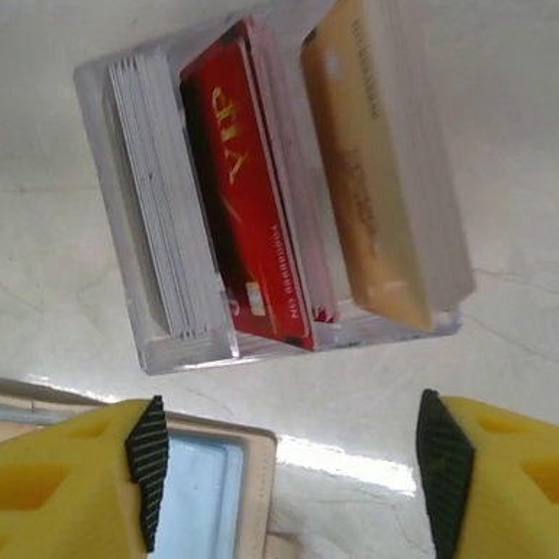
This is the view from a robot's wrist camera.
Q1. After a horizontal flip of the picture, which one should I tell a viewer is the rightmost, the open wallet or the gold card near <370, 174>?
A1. the open wallet

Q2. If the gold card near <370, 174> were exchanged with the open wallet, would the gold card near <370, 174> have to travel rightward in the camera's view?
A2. no

